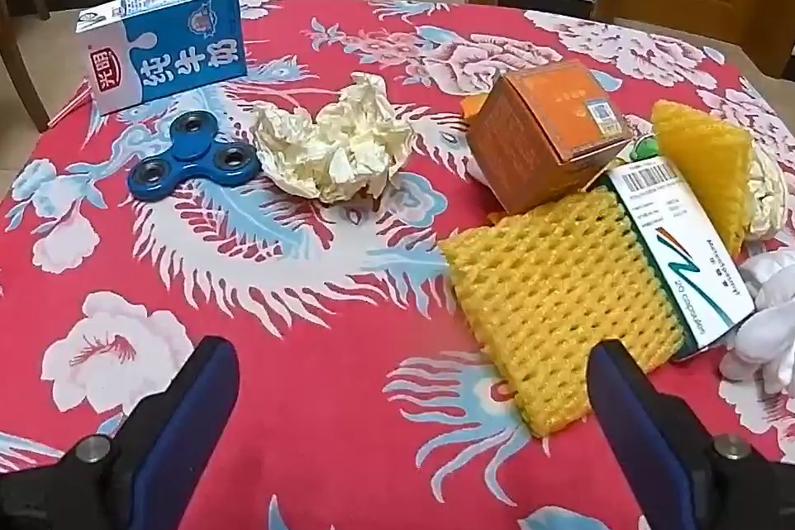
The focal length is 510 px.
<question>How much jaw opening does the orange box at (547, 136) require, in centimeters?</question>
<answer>Just about 6.4 cm.</answer>
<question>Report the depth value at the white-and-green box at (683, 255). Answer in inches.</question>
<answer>The white-and-green box at (683, 255) sits about 7.8 in away.</answer>
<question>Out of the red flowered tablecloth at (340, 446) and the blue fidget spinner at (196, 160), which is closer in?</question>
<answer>The red flowered tablecloth, it seems.</answer>
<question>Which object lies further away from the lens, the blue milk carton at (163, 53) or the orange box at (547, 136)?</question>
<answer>the blue milk carton</answer>
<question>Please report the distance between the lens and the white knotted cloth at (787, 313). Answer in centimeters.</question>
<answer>It's 17.0 cm away.</answer>
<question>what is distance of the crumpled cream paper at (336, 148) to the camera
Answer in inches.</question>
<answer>It's about 8.9 in away.</answer>
